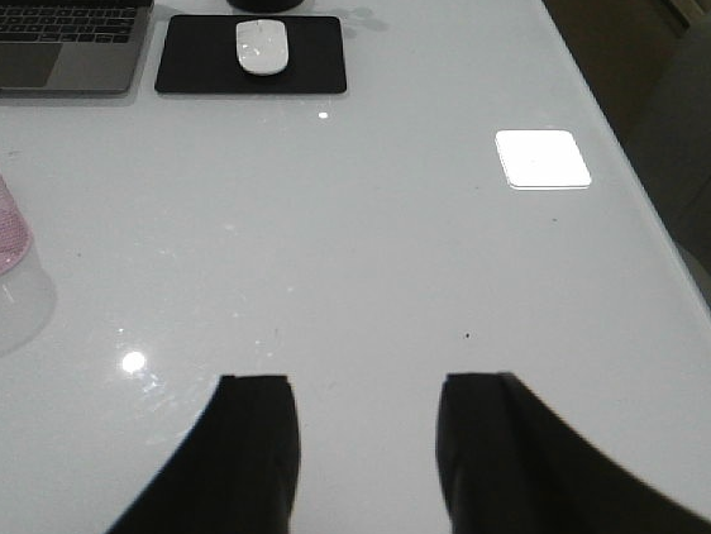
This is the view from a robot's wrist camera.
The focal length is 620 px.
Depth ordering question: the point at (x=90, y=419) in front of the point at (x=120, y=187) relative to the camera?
Yes

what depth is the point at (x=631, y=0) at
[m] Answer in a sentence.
Measured from the camera, the point at (x=631, y=0) is 1.23 meters away.

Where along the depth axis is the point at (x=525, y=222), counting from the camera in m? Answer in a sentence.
The depth at the point at (x=525, y=222) is 0.57 meters.

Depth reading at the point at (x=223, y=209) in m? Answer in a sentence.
The camera is separated from the point at (x=223, y=209) by 0.56 meters.

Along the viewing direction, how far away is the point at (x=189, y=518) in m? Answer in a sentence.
The point at (x=189, y=518) sits 0.07 meters from the camera.

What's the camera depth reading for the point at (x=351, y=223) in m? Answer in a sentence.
The depth of the point at (x=351, y=223) is 0.56 meters.

